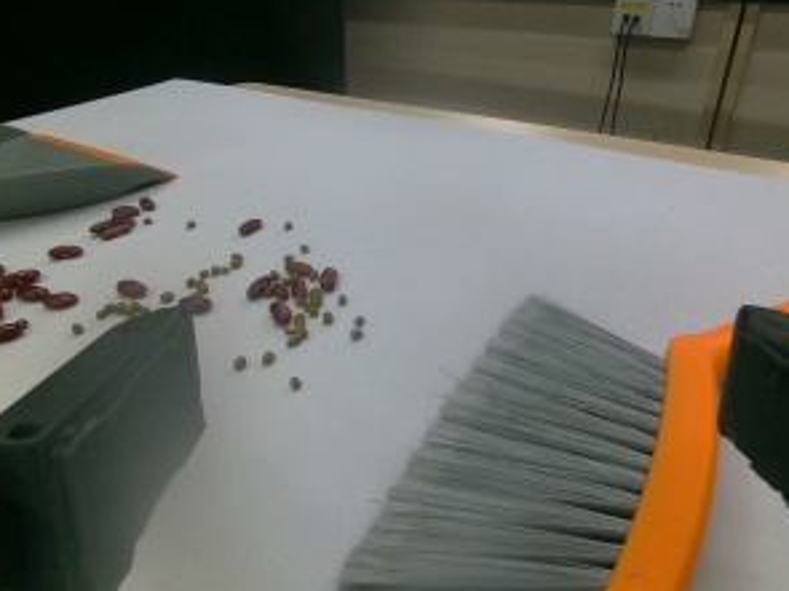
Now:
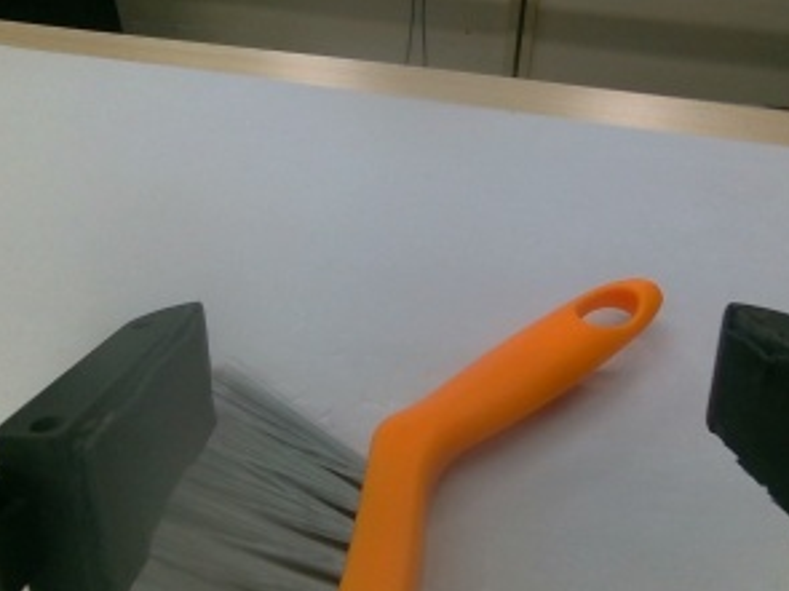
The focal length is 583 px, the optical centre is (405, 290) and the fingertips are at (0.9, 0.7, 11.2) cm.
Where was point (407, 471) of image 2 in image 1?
[696, 370]
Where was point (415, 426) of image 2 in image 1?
[702, 344]
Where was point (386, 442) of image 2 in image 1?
[680, 349]
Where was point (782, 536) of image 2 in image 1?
out of view
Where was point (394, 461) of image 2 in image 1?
[689, 361]
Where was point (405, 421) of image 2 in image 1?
[693, 340]
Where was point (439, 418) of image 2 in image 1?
[715, 344]
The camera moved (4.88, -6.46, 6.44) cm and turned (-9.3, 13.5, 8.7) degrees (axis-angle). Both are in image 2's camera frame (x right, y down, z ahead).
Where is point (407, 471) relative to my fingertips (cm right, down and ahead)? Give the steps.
Same point in image 1: (696, 370)
Lens distortion: small
Without the rotation = (696, 370) rotated by (9.3, -13.5, -8.7) degrees = (540, 241)
Shift in y = 241 - 471 = -230 px
Pixels from centre = 241 - 290 = -49 px
Depth = (focal length × move down - pixels from centre × move ahead) / shift = (583 × (-6.46) - (-49) × 6.44) / (-230) = (-3766.18 - (-315.56)) / (-230) = -3450.62 / (-230) = 15.0 cm
Right of the camera = (x - centre x) × depth / focal length = (407 - 405) × 15.0 / 583 = 0.1 cm
Down from the camera = (y - centre y) × depth / focal length = (471 - 290) × 15.0 / 583 = 4.7 cm
Offset = (right, down, depth) - fingertips = (0.1, 4.7, 15.0) - (0.9, 0.7, 11.2) = (-0.8, 4.0, 3.8) cm
Between the fingers? no
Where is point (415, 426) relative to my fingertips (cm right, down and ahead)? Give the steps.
Same point in image 1: (702, 344)
Lens distortion: small
Without the rotation = (702, 344) rotated by (9.3, -13.5, -8.7) degrees = (543, 217)
Shift in y = 217 - 426 = -209 px
Pixels from centre = 217 - 290 = -73 px
Depth = (focal length × move down - pixels from centre × move ahead) / shift = (583 × (-6.46) - (-73) × 6.44) / (-209) = (-3766.18 - (-470.12)) / (-209) = -3296.06 / (-209) = 15.8 cm
Right of the camera = (x - centre x) × depth / focal length = (415 - 405) × 15.8 / 583 = 0.3 cm
Down from the camera = (y - centre y) × depth / focal length = (426 - 290) × 15.8 / 583 = 3.7 cm
Offset = (right, down, depth) - fingertips = (0.3, 3.7, 15.8) - (0.9, 0.7, 11.2) = (-0.6, 3.0, 4.6) cm
Between the fingers? no
